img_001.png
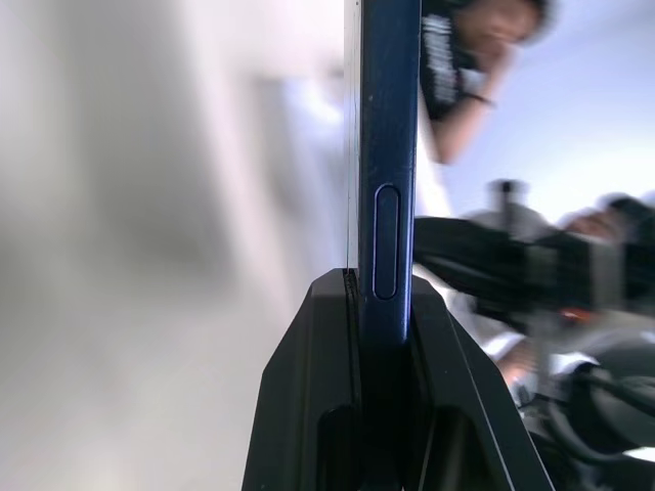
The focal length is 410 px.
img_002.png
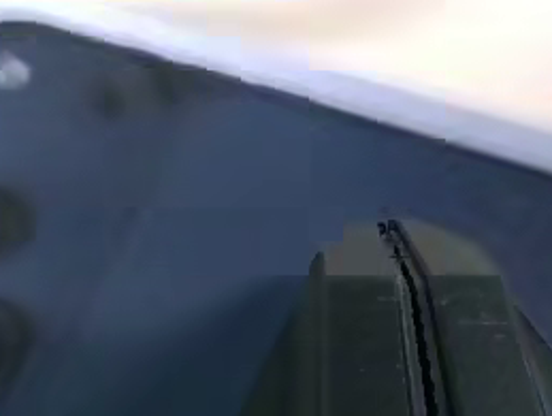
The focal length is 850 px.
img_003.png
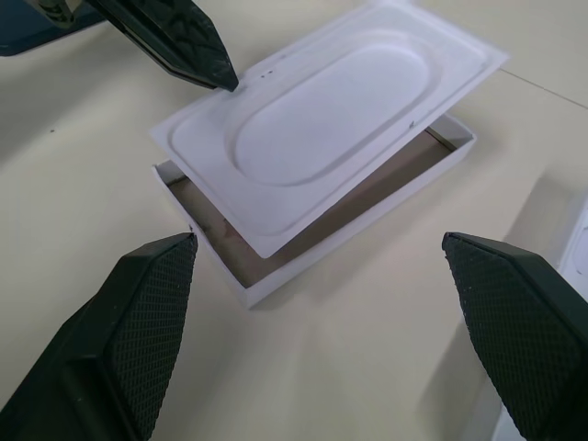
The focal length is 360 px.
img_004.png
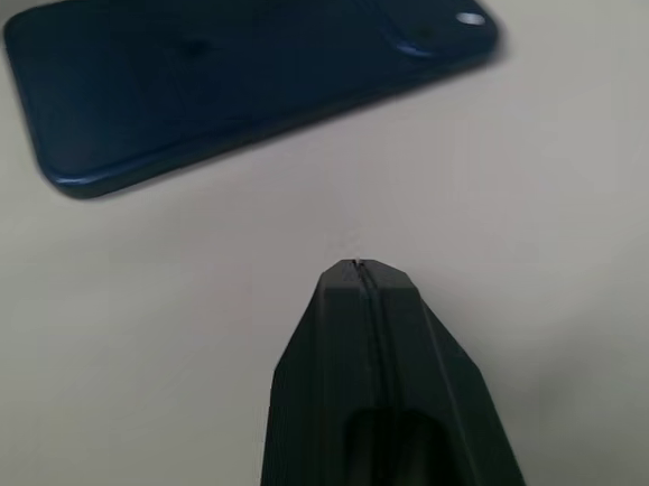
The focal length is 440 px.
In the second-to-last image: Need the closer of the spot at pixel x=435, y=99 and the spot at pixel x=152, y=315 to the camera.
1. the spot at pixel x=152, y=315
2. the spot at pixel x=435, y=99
1
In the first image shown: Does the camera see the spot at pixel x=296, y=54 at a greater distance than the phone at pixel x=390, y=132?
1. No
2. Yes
2
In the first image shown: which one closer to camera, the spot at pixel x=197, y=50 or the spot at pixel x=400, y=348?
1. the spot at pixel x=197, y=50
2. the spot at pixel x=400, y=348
2
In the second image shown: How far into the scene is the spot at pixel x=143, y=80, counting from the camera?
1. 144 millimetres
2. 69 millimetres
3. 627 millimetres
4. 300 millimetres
1
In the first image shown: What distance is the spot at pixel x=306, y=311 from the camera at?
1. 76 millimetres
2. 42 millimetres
1
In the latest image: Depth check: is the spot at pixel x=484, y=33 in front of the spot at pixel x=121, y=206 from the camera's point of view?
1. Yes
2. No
2
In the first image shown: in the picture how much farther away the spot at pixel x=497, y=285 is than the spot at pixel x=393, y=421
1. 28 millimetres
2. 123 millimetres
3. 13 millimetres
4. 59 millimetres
2
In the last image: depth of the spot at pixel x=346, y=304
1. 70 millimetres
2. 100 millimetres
1
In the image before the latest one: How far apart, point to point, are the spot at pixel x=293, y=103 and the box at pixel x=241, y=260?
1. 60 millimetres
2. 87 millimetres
2
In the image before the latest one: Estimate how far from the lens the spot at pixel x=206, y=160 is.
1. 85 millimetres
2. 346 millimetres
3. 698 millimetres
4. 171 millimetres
4
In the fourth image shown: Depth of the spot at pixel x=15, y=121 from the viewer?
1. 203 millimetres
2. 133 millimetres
2
